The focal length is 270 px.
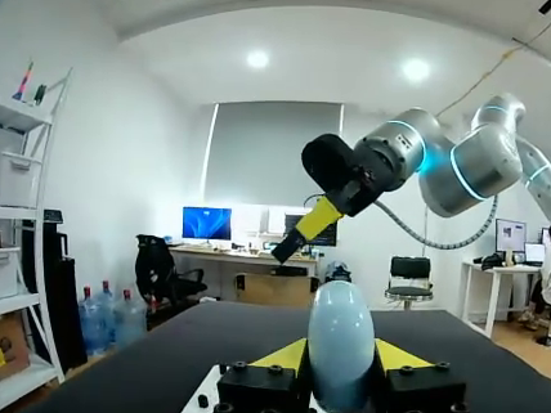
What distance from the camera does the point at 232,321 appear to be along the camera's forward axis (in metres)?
0.553

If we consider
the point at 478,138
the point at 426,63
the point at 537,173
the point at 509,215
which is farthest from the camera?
the point at 509,215

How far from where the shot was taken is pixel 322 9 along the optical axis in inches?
61.32

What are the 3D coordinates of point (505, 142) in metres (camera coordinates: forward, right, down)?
(0.282, 0.322, -0.109)

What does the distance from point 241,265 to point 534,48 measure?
348.1 cm

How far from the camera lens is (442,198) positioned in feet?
1.201

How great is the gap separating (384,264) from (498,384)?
2.620m

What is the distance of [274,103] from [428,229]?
92.86 inches

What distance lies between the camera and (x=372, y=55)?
2009 millimetres

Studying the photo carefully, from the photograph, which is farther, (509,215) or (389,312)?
(509,215)

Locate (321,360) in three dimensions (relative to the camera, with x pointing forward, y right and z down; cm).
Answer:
(8.3, 1.4, 5.4)

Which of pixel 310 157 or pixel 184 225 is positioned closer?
pixel 310 157

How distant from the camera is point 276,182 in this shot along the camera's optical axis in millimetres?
3117

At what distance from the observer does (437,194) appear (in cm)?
37.2

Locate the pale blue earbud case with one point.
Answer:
(340, 322)

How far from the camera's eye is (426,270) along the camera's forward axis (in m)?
1.796

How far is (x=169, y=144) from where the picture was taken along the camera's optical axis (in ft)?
9.637

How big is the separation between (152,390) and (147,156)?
270.0 centimetres
